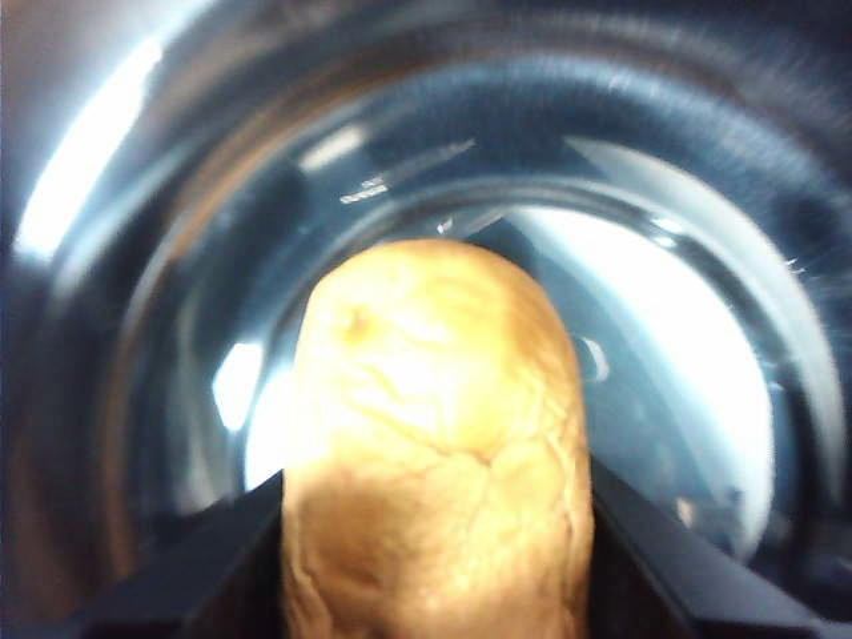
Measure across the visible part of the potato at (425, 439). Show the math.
True size ≈ 4.9 cm
Opposite edges: (289, 439), (586, 439)
Apparent size = 586 - 289 = 297 px
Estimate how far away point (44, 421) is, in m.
0.128
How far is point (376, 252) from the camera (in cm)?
11.1
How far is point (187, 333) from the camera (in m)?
0.150
